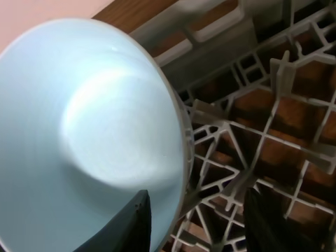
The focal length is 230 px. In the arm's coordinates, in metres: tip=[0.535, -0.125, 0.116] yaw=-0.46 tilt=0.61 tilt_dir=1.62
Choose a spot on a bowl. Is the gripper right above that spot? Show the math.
Bowl: at (83, 119)
Where the gripper would land: (238, 177)
Gap right in the image ~ -0.087 m
Gap up in the image ~ 0.043 m
Image right, in the arm's axes = (cos(yaw), sin(yaw)) = (cos(-0.46), sin(-0.46)) = (0.896, -0.444)
Image up, in the arm's axes = (-sin(yaw), cos(yaw)) = (0.444, 0.896)
Move = gap right * image right + gap up * image up = -0.087 * (0.896, -0.444) + 0.043 * (0.444, 0.896) = (-0.059, 0.077) m
Goal = tip + move = (0.535, -0.125) + (-0.059, 0.077) = (0.476, -0.048) m
Distance to move = sqrt((-0.059)**2 + 0.077**2) = 0.097 m
Lined up (within 0.02 m)? 0.097 >= 0.02, so no
